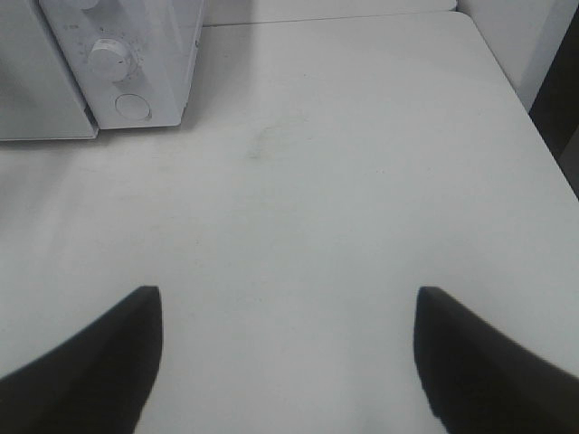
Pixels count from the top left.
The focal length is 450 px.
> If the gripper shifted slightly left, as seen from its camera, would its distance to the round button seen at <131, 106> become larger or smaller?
smaller
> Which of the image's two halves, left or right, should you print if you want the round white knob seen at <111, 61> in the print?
left
